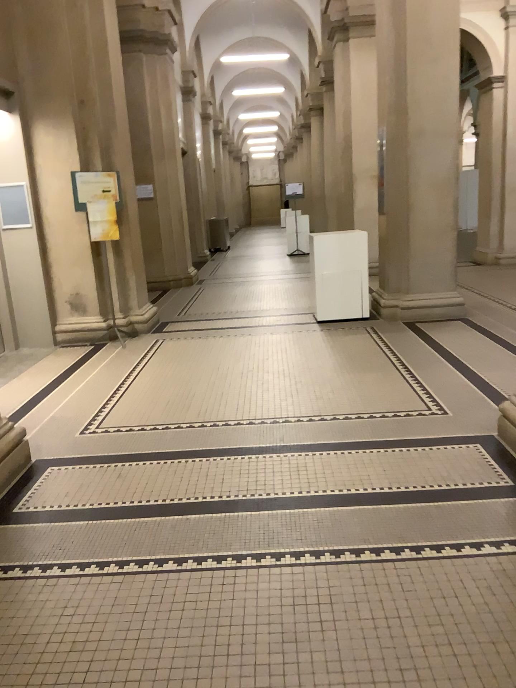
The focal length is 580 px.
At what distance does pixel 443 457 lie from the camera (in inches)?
121

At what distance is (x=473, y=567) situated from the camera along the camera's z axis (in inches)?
85.0

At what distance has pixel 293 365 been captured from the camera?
490cm

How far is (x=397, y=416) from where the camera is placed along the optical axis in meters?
3.70

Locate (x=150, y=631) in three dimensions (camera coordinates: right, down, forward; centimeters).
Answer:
(-37, 98, 196)

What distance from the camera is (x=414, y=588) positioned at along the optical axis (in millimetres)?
2082

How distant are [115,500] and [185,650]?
1.10 meters

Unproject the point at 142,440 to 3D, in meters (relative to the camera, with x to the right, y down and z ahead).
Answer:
(-0.72, 0.61, 3.57)

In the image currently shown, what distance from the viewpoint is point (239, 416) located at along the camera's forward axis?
12.7 ft

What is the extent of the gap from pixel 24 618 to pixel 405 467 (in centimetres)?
189

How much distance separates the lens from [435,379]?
435 centimetres

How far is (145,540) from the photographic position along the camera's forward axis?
8.11 feet

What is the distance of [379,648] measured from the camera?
182 cm

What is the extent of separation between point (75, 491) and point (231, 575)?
3.69ft

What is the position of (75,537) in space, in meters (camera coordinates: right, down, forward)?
(-0.80, 0.85, 2.52)

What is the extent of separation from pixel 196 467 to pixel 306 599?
122cm

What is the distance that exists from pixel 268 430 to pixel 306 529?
1184 mm
